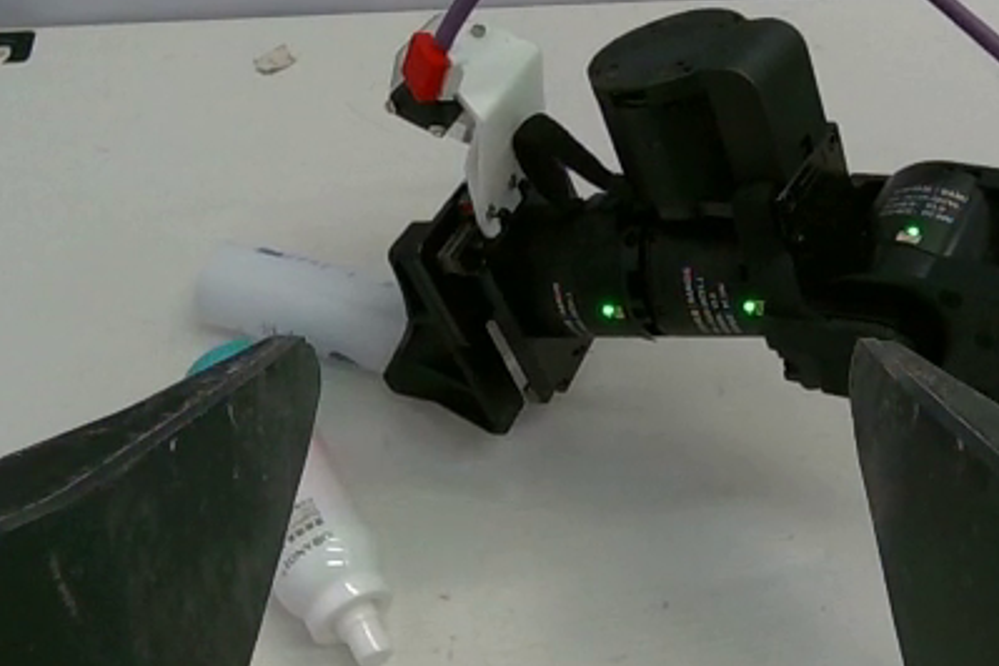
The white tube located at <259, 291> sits 36 cm from the gripper's fingertips.
